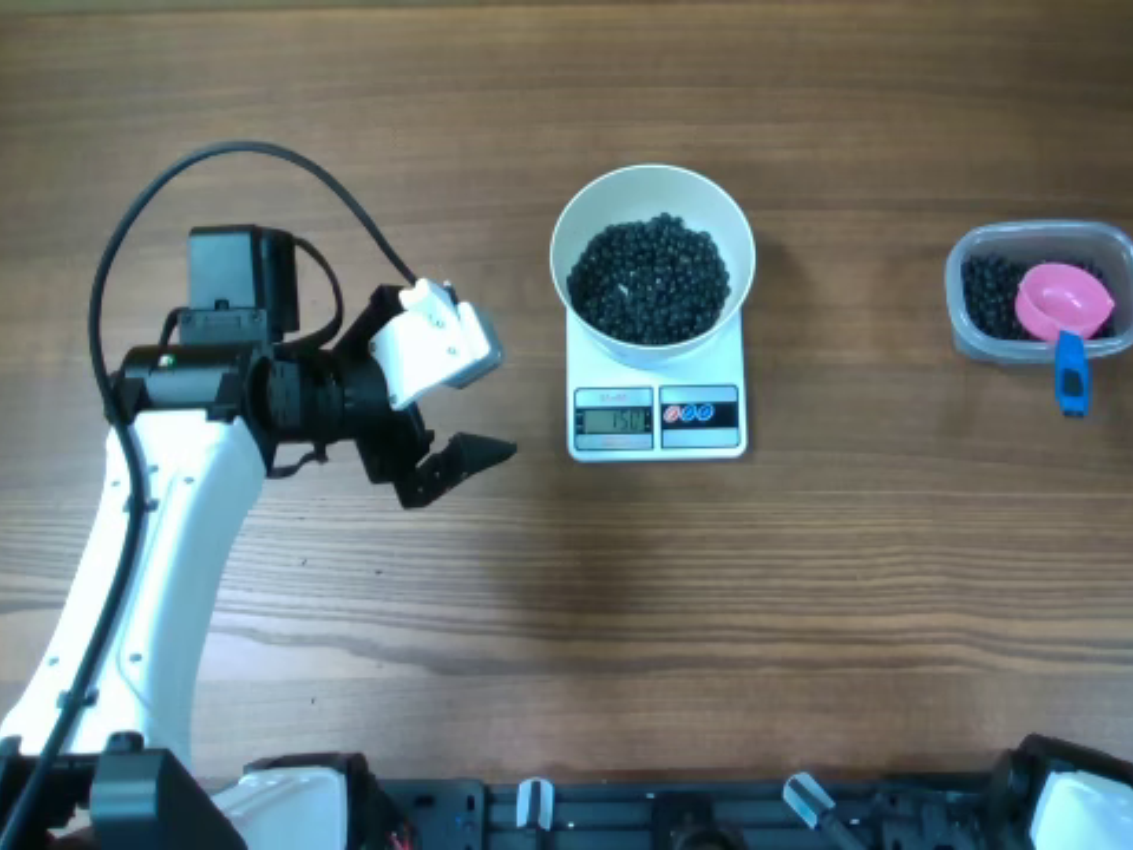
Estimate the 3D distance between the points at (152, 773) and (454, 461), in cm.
31.8
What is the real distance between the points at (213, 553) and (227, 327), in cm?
15.3
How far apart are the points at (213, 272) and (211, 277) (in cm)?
0.3
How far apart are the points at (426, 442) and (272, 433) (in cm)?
12.0
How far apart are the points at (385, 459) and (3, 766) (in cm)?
32.1
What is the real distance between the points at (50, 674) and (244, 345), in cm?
19.1
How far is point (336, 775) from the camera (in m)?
0.675
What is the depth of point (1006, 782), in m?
0.703
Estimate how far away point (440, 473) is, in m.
0.693
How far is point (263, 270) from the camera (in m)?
0.622
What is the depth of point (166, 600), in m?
0.459
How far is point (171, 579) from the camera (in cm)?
46.5
